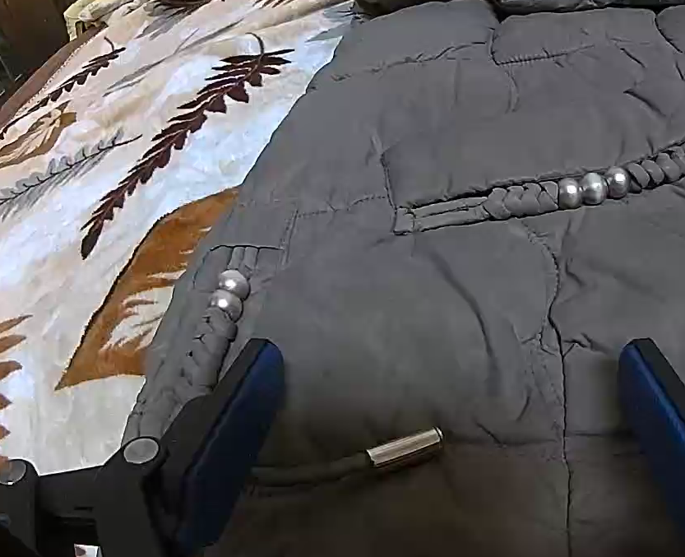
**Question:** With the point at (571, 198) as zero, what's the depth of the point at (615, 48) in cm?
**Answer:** The point at (615, 48) is 4.3 cm farther back.

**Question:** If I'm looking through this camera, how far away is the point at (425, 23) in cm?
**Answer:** The camera is 26.8 cm from the point at (425, 23).

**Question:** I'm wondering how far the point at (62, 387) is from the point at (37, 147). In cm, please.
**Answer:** The distance is about 34.5 cm.

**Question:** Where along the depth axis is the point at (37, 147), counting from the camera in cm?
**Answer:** Close to 44.1 cm.

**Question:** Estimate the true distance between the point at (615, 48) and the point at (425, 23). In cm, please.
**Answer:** It's about 11.5 cm.

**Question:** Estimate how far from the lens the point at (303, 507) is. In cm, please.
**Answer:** It's roughly 11.5 cm from the lens.

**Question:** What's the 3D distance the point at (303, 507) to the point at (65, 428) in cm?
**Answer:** 13.7 cm or so.

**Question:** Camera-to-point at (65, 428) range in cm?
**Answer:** 19.2 cm or so.

